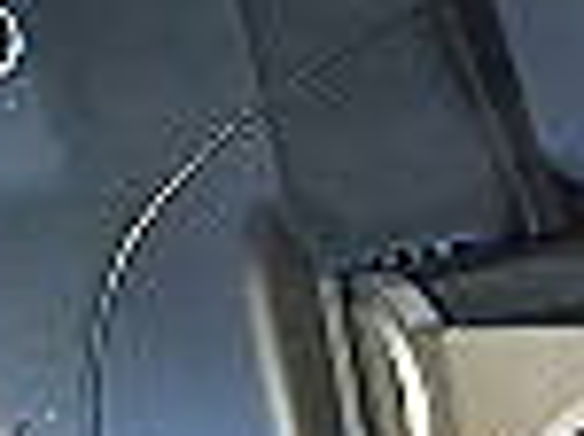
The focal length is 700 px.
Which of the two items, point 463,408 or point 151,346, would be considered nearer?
point 463,408

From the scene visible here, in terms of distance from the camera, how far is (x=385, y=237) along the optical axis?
490 mm

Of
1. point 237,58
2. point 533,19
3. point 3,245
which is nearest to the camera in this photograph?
point 3,245

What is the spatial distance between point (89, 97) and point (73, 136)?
1.09 inches

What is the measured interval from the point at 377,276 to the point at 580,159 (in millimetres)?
215

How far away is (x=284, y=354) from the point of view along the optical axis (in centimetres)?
40.8

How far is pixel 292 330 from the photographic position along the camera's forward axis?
40.8 cm

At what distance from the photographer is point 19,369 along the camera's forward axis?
1.213 feet

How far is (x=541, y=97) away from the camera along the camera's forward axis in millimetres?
530

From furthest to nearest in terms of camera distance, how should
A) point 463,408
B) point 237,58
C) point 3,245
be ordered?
point 237,58 > point 3,245 > point 463,408

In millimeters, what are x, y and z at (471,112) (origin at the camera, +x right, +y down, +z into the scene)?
(130, -77, 546)

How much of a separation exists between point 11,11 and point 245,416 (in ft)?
0.935

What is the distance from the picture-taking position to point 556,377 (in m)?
0.286

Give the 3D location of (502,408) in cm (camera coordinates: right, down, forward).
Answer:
(8.7, 8.1, 30.8)

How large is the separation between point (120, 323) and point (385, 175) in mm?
217

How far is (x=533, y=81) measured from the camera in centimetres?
53.1

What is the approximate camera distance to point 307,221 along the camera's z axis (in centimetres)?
47.2

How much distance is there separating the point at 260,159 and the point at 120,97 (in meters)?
0.096

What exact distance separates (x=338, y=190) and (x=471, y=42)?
0.165 metres

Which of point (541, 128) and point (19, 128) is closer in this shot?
point (19, 128)

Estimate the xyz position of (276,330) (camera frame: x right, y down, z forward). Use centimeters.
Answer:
(-1.0, 6.6, 41.1)

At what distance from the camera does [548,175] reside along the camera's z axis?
516mm

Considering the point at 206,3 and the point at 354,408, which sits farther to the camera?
the point at 206,3
